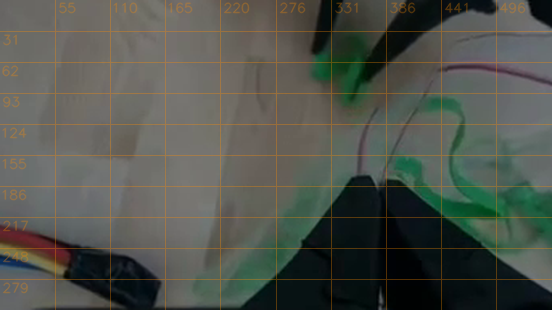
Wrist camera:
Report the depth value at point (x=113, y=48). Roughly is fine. 258 mm.
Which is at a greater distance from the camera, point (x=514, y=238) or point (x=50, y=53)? Point (x=514, y=238).
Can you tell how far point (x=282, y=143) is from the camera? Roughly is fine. 271 mm.
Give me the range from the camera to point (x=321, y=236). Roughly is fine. 77 mm.
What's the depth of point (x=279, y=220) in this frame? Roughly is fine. 264 mm.
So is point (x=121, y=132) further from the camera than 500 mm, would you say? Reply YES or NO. NO.
